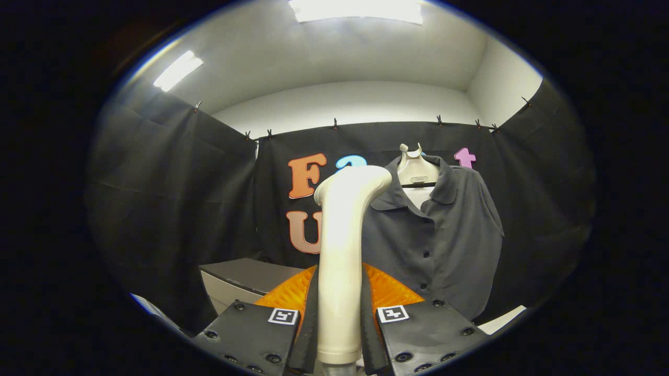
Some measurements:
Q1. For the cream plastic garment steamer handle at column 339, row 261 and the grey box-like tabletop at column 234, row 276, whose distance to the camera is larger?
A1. The grey box-like tabletop

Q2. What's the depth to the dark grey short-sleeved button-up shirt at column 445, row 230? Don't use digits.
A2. Thirty-six centimetres

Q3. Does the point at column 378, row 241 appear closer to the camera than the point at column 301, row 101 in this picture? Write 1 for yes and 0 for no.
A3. 1

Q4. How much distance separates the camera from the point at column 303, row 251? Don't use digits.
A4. One hundred seven centimetres

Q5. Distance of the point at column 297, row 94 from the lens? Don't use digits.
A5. Two hundred sixteen centimetres

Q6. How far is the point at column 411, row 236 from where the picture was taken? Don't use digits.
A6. Thirty-eight centimetres

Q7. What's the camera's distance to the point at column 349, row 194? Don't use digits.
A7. Fourteen centimetres

